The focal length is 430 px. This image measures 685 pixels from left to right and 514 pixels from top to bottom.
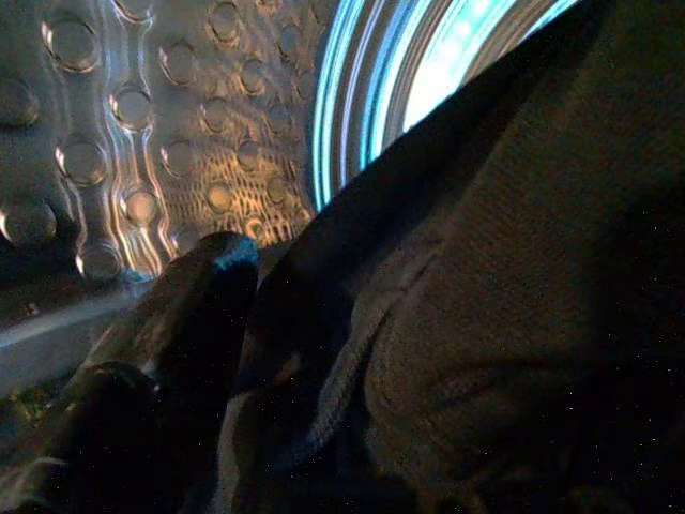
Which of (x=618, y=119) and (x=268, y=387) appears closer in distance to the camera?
(x=618, y=119)

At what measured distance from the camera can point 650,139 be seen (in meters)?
0.05

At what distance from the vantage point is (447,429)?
0.07 meters

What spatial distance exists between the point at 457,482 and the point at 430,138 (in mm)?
63

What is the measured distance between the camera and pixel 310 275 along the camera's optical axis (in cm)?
10.0

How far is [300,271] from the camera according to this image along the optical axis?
0.10 metres

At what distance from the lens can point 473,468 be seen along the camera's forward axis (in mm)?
72

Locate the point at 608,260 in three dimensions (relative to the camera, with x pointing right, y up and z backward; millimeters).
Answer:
(36, -1, -59)

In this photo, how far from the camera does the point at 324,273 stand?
9.9cm

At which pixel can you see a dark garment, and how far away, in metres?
(513, 269), 0.059 metres

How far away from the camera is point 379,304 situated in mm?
84

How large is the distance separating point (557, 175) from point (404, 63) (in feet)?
1.30

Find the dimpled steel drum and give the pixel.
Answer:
[161, 130]

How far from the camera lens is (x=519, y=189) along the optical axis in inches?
2.39

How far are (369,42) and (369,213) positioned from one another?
0.35m

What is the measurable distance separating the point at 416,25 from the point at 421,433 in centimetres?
40.3

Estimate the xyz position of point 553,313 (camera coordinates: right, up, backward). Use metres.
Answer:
(0.028, -0.008, -0.058)
